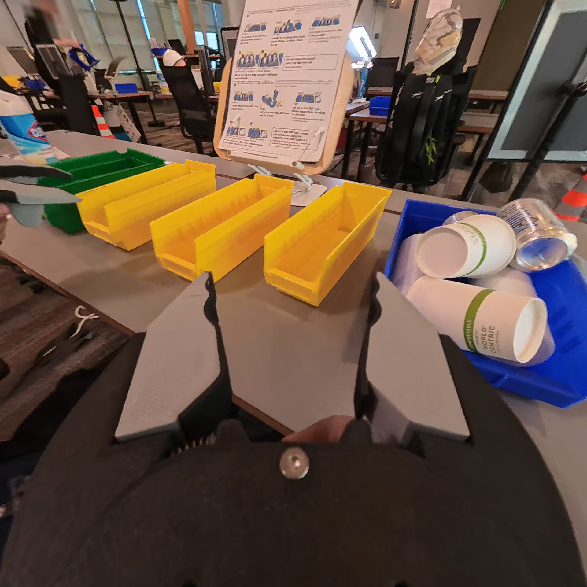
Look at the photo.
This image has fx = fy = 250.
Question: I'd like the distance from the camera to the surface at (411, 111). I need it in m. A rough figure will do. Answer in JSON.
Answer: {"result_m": 1.53}

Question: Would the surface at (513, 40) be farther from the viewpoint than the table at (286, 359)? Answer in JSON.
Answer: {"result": true}

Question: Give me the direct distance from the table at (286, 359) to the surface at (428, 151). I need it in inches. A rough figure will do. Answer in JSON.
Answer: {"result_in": 76}

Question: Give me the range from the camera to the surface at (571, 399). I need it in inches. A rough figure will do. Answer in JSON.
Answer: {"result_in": 10}

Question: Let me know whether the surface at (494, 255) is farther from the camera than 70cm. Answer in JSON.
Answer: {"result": false}

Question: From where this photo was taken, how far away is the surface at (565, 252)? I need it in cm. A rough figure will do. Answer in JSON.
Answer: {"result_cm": 30}

